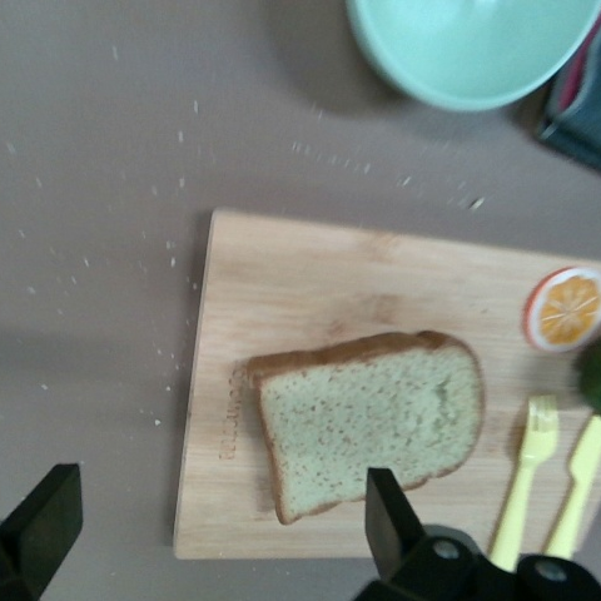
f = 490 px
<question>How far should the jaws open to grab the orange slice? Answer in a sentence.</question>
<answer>The real-world width of the orange slice is close to 6.0 centimeters.</answer>
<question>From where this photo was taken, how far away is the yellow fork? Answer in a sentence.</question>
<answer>The camera sees the yellow fork at a depth of 34.5 centimeters.</answer>
